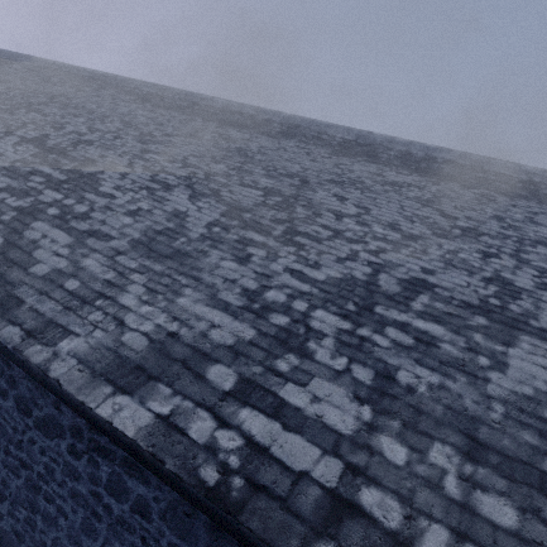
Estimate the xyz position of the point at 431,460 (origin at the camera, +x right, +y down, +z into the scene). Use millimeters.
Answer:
(1421, 1705, 3773)

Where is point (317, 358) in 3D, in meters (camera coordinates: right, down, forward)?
(0.48, 0.96, 4.61)

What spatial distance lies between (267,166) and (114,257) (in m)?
4.42

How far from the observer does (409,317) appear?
529 centimetres

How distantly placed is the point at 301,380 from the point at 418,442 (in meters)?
1.24

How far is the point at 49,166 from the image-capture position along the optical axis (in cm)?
817

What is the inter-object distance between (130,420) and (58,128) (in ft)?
29.4

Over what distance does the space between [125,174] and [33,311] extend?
411 centimetres

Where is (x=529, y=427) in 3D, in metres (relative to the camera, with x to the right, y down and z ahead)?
(2.47, 1.50, 4.11)

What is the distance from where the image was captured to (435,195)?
8313mm

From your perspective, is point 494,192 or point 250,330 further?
point 494,192

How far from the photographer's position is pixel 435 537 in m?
3.28

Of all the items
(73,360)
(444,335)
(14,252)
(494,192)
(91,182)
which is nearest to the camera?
(73,360)

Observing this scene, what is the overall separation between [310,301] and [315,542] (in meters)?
2.85

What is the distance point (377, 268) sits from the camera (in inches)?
241

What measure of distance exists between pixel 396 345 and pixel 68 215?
18.4 feet

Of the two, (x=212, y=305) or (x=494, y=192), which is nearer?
(x=212, y=305)

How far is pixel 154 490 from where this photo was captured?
12.2 feet

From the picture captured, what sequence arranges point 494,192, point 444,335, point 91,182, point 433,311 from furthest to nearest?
point 494,192 → point 91,182 → point 433,311 → point 444,335

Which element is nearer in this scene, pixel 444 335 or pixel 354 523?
pixel 354 523

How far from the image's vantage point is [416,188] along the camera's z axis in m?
8.51

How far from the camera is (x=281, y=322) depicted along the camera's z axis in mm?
5039

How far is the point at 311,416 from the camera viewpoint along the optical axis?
4.02 m
